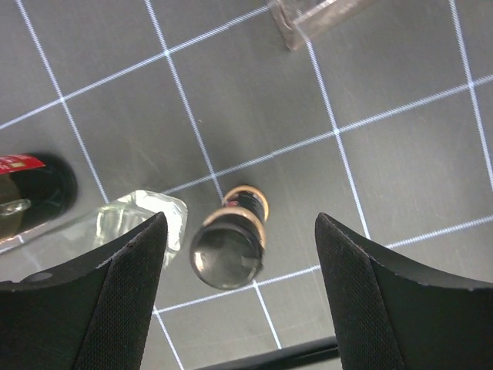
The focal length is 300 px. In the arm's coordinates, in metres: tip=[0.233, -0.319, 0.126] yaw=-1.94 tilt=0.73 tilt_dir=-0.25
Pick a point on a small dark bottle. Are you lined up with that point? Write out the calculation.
Small dark bottle: pixel (38, 184)
Spot straight below the gripper: (250, 200)
Error right in the image ~ -0.170 m
Error up in the image ~ 0.006 m
Image right, in the arm's axes = (cos(yaw), sin(yaw)) = (cos(-1.94), sin(-1.94)) = (-0.361, -0.933)
Image up, in the arm's axes = (-sin(yaw), cos(yaw)) = (0.933, -0.361)
Move = error right * image right + error up * image up = -0.170 * (-0.361, -0.933) + 0.006 * (0.933, -0.361) = (0.067, 0.156) m
New position = tip + move = (0.233, -0.319) + (0.067, 0.156) = (0.300, -0.163) m
Length of the move = sqrt(0.067**2 + 0.156**2) = 0.170 m
Lined up (within 0.02 m)? 0.170 >= 0.02, so no
